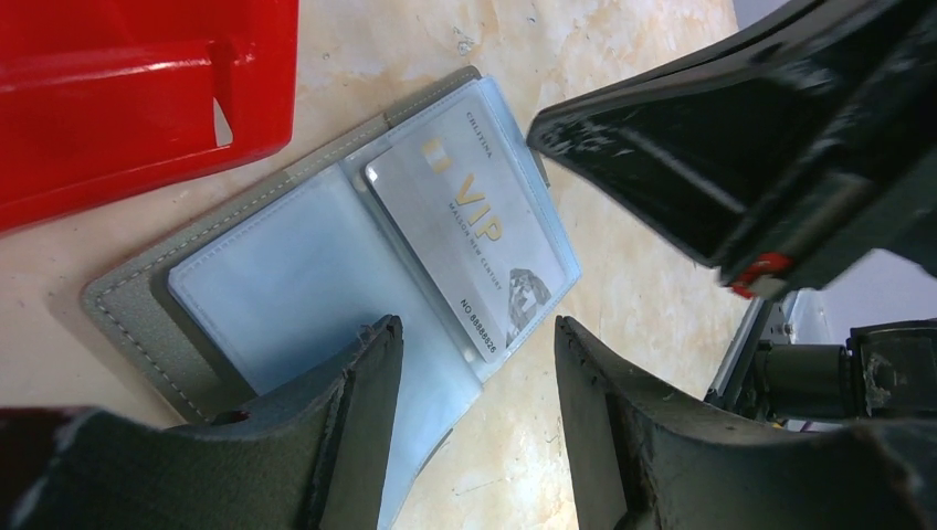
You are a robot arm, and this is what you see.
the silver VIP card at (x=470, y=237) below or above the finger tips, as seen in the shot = above
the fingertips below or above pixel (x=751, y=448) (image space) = above
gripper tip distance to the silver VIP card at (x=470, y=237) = 4 centimeters
